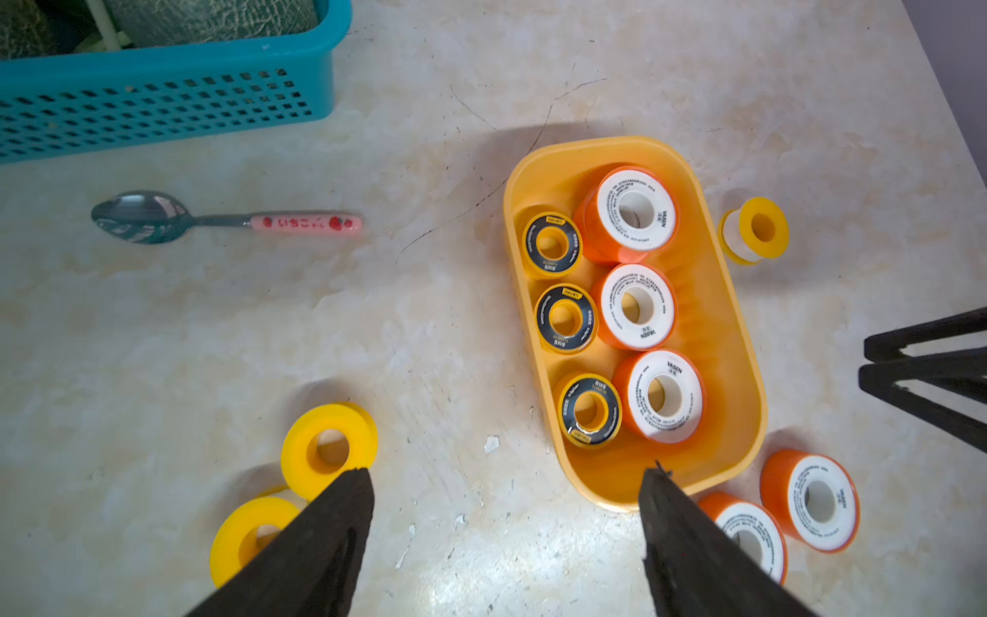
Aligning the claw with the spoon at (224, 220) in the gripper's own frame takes 21 centimeters to the left and 2 centimeters up.
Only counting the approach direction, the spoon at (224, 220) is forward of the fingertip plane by 20 centimeters.
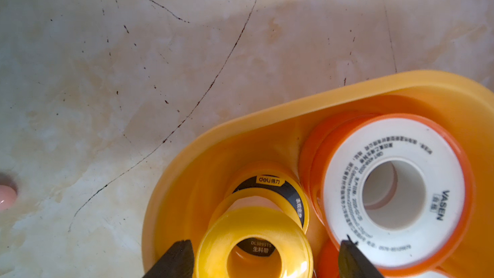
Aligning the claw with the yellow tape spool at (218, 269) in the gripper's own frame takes 2 centimeters to the left and 1 centimeter down.
